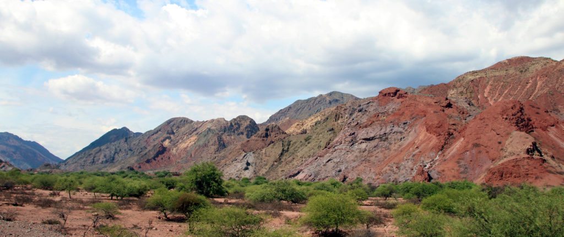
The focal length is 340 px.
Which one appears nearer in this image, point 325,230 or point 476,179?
point 325,230

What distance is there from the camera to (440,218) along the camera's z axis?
1923 cm

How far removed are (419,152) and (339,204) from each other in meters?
56.6

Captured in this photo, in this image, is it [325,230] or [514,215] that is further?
[325,230]

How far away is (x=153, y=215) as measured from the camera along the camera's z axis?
30.9 m

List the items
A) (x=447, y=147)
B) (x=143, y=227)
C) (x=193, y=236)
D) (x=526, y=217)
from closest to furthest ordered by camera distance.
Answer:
(x=526, y=217) → (x=193, y=236) → (x=143, y=227) → (x=447, y=147)

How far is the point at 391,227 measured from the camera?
2722 cm

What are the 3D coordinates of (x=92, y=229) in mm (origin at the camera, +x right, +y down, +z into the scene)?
(-12470, 7294, 22516)

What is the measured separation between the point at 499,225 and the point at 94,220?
2441 cm

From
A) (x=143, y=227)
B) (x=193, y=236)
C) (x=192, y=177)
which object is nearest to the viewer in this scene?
(x=193, y=236)

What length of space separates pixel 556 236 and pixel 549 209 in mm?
1016

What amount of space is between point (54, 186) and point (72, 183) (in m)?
5.78

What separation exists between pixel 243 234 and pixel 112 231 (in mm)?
6989

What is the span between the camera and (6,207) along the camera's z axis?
2847 centimetres

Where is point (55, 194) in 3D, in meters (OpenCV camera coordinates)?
(-29.12, 9.75, 44.12)

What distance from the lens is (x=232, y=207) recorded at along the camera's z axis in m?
20.9

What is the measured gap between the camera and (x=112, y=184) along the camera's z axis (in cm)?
4494

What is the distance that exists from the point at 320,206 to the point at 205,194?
2871cm

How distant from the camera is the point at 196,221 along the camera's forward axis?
912 inches

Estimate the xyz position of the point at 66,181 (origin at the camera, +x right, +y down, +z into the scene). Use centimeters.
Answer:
(-3238, 939, 5144)

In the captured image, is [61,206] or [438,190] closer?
[61,206]

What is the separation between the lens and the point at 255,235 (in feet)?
54.8

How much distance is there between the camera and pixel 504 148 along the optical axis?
59.4m
